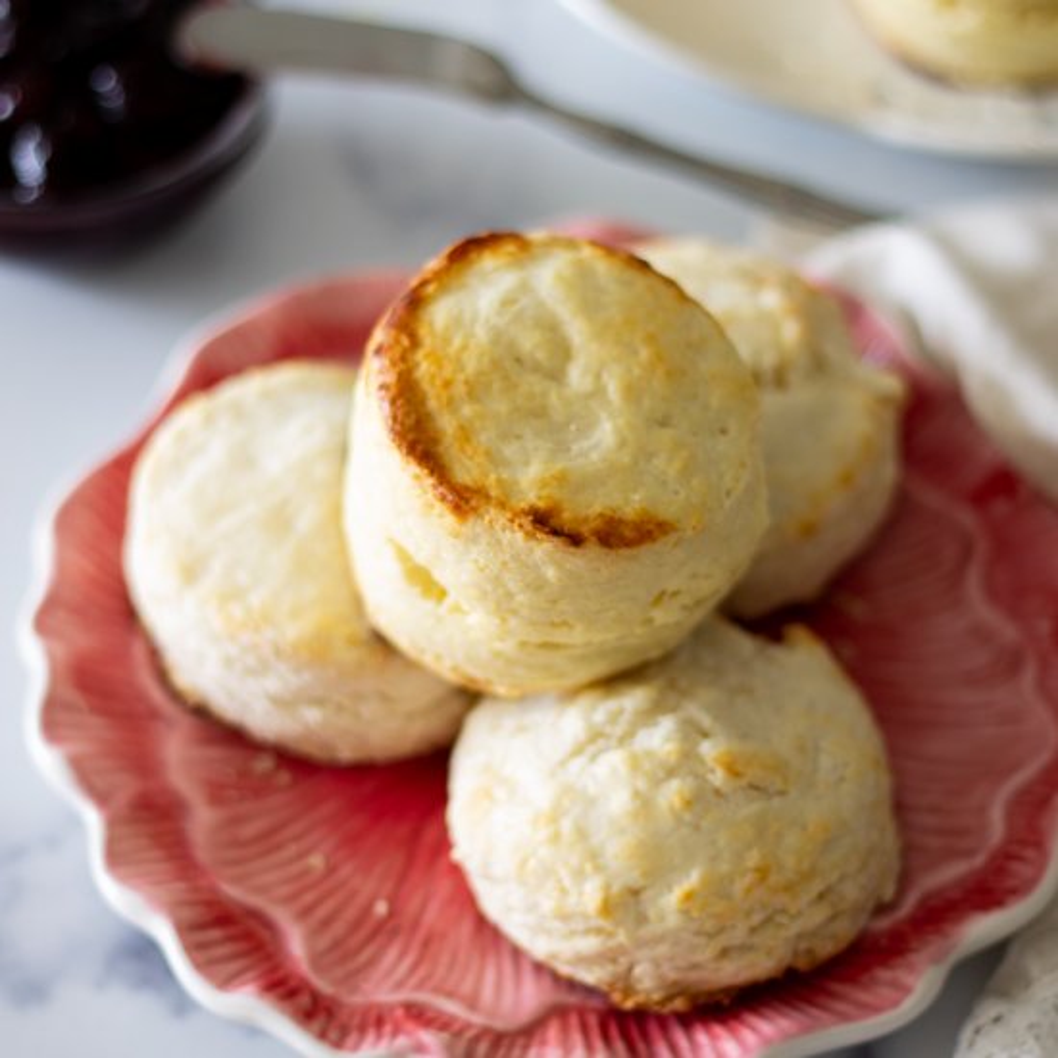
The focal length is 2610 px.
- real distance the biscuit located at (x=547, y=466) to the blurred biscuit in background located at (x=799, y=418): 7.0 cm
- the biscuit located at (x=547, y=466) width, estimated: 6.0 cm
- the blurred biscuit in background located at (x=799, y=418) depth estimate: 42.9 cm
